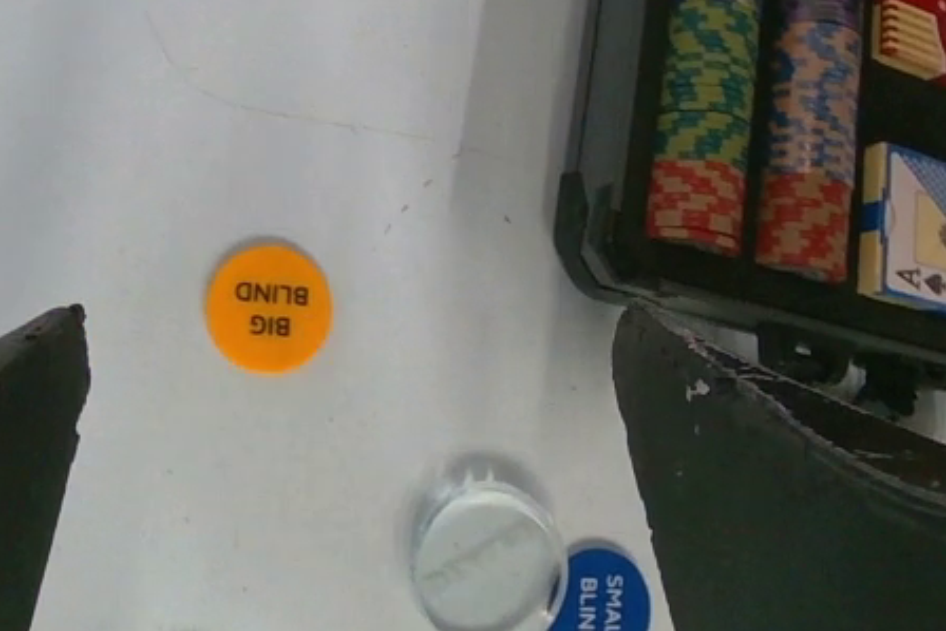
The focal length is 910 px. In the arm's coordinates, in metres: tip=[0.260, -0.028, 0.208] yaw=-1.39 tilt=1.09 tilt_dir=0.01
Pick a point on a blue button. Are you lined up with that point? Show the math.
Blue button: pixel (602, 619)
Going straight down, the gripper lands at: (192, 367)
Error right in the picture ≈ 0.169 m
Error up in the picture ≈ -0.102 m
Picture right, in the arm's axes = (cos(yaw), sin(yaw)) = (cos(-1.39), sin(-1.39)) = (0.180, -0.984)
Picture up, in the arm's axes = (-sin(yaw), cos(yaw)) = (0.984, 0.180)
Move = error right × picture right + error up × picture up = 0.169 × (0.180, -0.984) + (-0.102) × (0.984, 0.180) = (-0.070, -0.185) m
Goal = tip + move = (0.260, -0.028) + (-0.070, -0.185) = (0.190, -0.213) m
Distance to move = √((-0.070)² + (-0.185)²) = 0.198 m
Lined up (within 0.02 m)? 0.198 ≥ 0.02, so no
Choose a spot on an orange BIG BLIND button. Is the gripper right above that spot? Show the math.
Orange BIG BLIND button: pixel (267, 292)
Going straight down, the gripper lands at: (192, 367)
Error right in the picture ≈ 0.028 m
Error up in the picture ≈ 0.029 m
Picture right, in the arm's axes = (cos(yaw), sin(yaw)) = (cos(-1.39), sin(-1.39)) = (0.180, -0.984)
Picture up, in the arm's axes = (-sin(yaw), cos(yaw)) = (0.984, 0.180)
Move = error right × picture right + error up × picture up = 0.028 × (0.180, -0.984) + 0.029 × (0.984, 0.180) = (0.034, -0.022) m
Goal = tip + move = (0.260, -0.028) + (0.034, -0.022) = (0.294, -0.050) m
Distance to move = √(0.034² + (-0.022)²) = 0.040 m
Lined up (within 0.02 m)? 0.040 ≥ 0.02, so no
